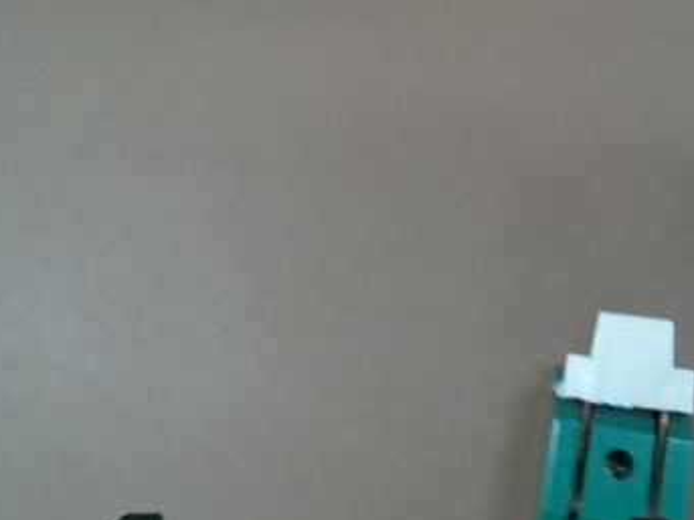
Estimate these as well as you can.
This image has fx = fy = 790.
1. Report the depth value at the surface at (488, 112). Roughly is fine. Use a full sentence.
The estimated depth of the surface at (488, 112) from the camera is 31 centimeters.
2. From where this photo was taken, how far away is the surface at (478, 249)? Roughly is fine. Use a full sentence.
The surface at (478, 249) sits 29 centimeters from the camera.
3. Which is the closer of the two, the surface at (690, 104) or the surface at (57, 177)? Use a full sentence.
Of the surface at (690, 104) and the surface at (57, 177), the one in front from the camera's view is the surface at (690, 104).
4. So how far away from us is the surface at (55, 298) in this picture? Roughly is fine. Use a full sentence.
Seen from the camera, the surface at (55, 298) lies at a depth of 33 centimeters.
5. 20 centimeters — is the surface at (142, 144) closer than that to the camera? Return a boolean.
false
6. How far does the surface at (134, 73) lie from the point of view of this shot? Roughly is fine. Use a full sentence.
The distance from the camera to the surface at (134, 73) is 35 centimeters.
